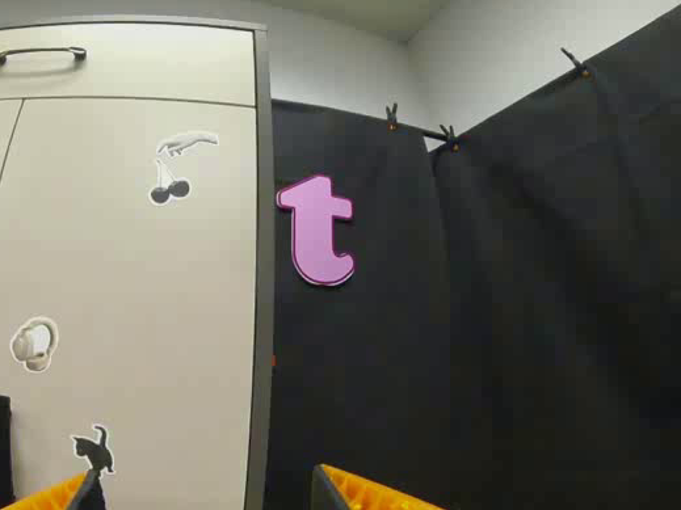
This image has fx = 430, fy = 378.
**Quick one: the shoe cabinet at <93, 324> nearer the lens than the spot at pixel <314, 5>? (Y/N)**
Y

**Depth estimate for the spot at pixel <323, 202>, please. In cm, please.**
113.8 centimeters, roughly.

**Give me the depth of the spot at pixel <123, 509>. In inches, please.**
It's about 10.4 inches away.

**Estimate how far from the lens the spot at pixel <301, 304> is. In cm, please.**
About 102.5 centimeters.

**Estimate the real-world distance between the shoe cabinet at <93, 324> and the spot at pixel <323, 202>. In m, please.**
Best guess: 0.881 meters.

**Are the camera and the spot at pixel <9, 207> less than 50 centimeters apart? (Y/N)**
Y

